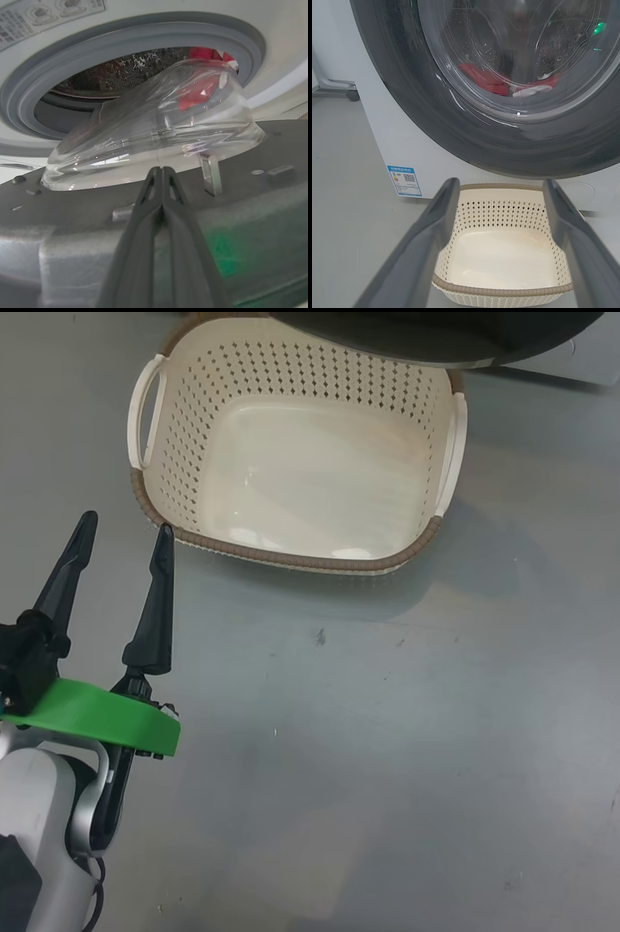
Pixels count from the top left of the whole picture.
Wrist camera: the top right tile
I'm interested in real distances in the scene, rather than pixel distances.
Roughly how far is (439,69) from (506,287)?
1.480ft

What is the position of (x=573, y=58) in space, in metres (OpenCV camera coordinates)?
(0.192, -0.174, 0.352)

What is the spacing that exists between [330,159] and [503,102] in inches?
27.90

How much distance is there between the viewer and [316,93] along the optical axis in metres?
1.25

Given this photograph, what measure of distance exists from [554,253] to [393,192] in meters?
0.49

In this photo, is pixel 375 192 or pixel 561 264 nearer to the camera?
pixel 561 264

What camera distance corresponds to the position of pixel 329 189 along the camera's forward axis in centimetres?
70.4

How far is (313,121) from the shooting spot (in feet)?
3.48

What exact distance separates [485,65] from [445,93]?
9.6cm

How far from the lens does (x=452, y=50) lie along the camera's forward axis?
0.38 m

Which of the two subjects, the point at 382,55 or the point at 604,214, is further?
the point at 604,214

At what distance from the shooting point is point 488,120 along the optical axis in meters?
0.39

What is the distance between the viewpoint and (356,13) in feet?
1.10

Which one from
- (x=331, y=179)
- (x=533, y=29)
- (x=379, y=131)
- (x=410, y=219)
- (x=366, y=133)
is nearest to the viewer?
(x=533, y=29)

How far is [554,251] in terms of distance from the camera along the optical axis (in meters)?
0.45

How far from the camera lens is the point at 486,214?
1.686 feet

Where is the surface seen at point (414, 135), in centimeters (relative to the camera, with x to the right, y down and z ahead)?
(-10.8, -3.8, 47.9)
